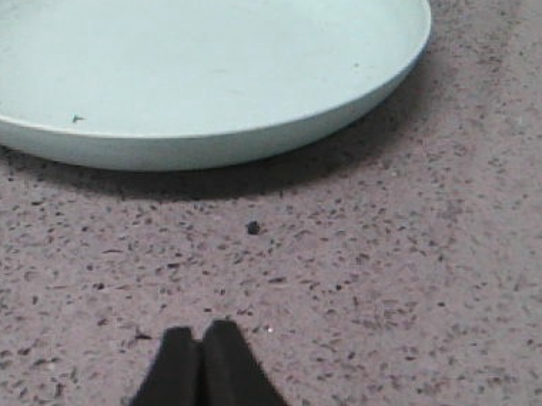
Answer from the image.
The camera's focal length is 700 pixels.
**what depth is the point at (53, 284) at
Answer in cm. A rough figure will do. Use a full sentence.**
The z-distance from the camera to the point at (53, 284) is 18 centimetres.

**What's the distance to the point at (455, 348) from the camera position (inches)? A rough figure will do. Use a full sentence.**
Looking through the camera, the point at (455, 348) is about 7 inches away.

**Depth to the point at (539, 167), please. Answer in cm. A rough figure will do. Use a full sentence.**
The point at (539, 167) has a depth from the camera of 23 centimetres.

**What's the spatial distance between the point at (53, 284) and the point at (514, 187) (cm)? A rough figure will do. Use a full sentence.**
The direct distance between the point at (53, 284) and the point at (514, 187) works out to 14 centimetres.

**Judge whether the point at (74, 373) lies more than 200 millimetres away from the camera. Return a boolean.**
false

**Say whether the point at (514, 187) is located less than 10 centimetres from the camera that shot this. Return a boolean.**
false

